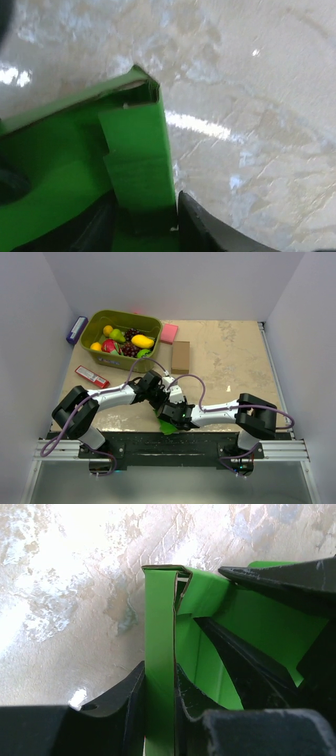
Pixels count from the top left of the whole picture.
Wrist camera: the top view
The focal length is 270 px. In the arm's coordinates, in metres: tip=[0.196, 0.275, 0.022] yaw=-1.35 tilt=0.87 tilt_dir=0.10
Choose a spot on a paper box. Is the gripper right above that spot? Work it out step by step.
Paper box: pixel (58, 160)
Going straight down, the gripper lands at: (144, 197)
Error right in the image ≈ -0.041 m
Error up in the image ≈ 0.019 m
Image right, in the arm's axes = (cos(yaw), sin(yaw)) = (cos(-1.35), sin(-1.35)) = (0.219, -0.976)
Image up, in the arm's axes = (-sin(yaw), cos(yaw)) = (0.976, 0.219)
Move = error right × image right + error up × image up = -0.041 × (0.219, -0.976) + 0.019 × (0.976, 0.219) = (0.010, 0.044) m
Target = tip + move = (0.196, 0.275) + (0.010, 0.044) = (0.206, 0.319) m
Length of the move = √(0.010² + 0.044²) = 0.045 m
Lined up (within 0.02 m)? 0.045 ≥ 0.02, so no
